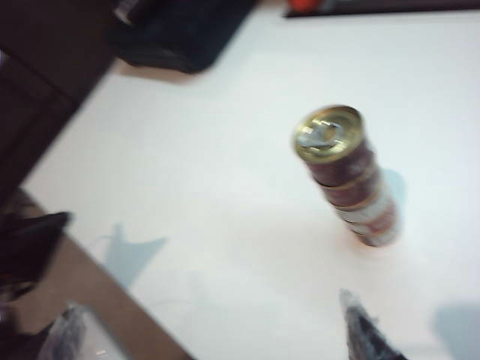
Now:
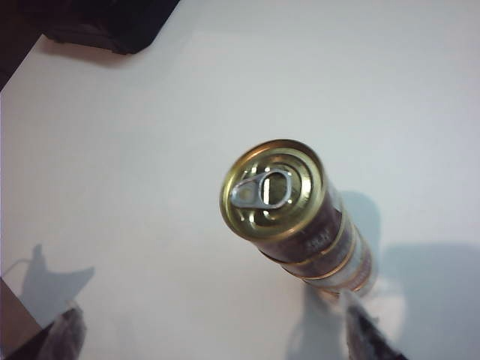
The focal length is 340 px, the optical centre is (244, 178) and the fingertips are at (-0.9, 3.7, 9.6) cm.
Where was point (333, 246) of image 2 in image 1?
[366, 176]
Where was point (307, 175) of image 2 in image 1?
[351, 126]
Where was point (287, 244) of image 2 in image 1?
[336, 167]
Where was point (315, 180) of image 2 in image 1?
[356, 128]
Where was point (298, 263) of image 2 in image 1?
[342, 188]
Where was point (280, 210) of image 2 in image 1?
[332, 147]
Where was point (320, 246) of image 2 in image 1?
[358, 170]
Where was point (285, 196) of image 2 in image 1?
[335, 136]
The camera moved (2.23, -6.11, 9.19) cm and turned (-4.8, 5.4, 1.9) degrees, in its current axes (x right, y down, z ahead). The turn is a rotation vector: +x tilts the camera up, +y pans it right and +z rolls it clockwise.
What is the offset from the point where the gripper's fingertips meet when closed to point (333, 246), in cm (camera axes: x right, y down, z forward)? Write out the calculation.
Match in image 1: (366, 176)
Lens distortion: small
Corrected for the turn = (366, 176) rotated by (4.8, -5.4, -1.9) degrees = (331, 144)
Disparity in y = 144 - 246 = -102 px
Pixels from centre = 144 - 178 = -34 px
Depth = (focal length · move down - pixels from centre · move ahead) / disparity = (340 · (-6.11) - (-34) · 9.19) / (-102) = (-2077.4 - (-312.46)) / (-102) = -1764.94 / (-102) = 17.3 cm
Right of the camera = (x - centre x) · depth / focal length = (333 - 244) · 17.3 / 340 = 4.5 cm
Down from the camera = (y - centre y) · depth / focal length = (246 - 178) · 17.3 / 340 = 3.5 cm
From the fingertips = (right, down, depth) - fingertips = (4.5, 3.5, 17.3) - (-0.9, 3.7, 9.6) = (5.4, -0.2, 7.7) cm
Between the fingers? no
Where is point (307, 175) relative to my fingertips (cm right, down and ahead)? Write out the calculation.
Match in image 1: (351, 126)
Lens distortion: small
Corrected for the turn = (351, 126) rotated by (4.8, -5.4, -1.9) degrees = (316, 95)
Disparity in y = 95 - 175 = -80 px
Pixels from centre = 95 - 178 = -83 px
Depth = (focal length · move down - pixels from centre · move ahead) / disparity = (340 · (-6.11) - (-83) · 9.19) / (-80) = (-2077.4 - (-762.77)) / (-80) = -1314.63 / (-80) = 16.4 cm
Right of the camera = (x - centre x) · depth / focal length = (307 - 244) · 16.4 / 340 = 3.0 cm
Down from the camera = (y - centre y) · depth / focal length = (175 - 178) · 16.4 / 340 = -0.1 cm
From the fingertips = (right, down, depth) - fingertips = (3.0, -0.1, 16.4) - (-0.9, 3.7, 9.6) = (3.9, -3.8, 6.8) cm
Between the fingers? no
